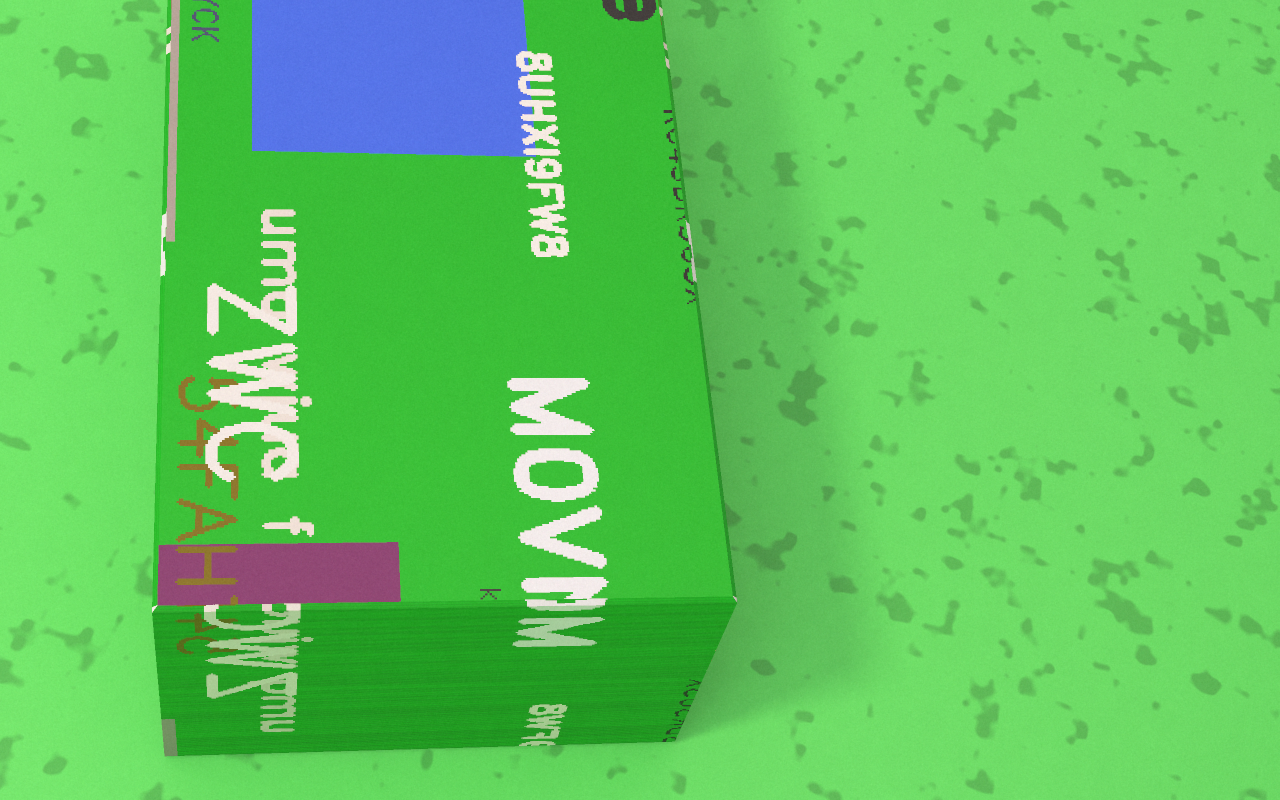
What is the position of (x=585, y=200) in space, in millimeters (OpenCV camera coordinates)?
(-10, -35, 380)

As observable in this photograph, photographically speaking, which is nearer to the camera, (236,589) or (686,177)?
(236,589)

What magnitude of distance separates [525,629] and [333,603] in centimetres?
3.2

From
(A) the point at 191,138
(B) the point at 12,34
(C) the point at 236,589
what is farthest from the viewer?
(B) the point at 12,34

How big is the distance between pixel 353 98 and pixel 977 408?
14.7 cm

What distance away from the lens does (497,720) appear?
378 mm

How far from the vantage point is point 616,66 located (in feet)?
1.30

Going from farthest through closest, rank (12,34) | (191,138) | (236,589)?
(12,34), (191,138), (236,589)

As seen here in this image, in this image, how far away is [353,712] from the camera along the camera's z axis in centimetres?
36.9

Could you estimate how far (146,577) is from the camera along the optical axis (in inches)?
15.58

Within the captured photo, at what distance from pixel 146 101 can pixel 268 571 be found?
155 mm

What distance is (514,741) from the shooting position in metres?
0.39

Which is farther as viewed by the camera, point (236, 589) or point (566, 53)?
point (566, 53)

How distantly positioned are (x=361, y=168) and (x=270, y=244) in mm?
23

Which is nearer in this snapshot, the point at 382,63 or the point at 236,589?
the point at 236,589

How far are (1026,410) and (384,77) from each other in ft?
0.50

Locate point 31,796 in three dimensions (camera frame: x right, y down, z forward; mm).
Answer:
(-106, 69, 371)

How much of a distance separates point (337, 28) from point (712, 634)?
0.13 meters

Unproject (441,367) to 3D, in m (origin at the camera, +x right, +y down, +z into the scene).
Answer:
(-0.033, -0.005, 0.357)

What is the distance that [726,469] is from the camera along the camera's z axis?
427mm

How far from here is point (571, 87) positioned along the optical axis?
0.39 metres

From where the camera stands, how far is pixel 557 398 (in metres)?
0.36

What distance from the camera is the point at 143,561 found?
1.304 ft
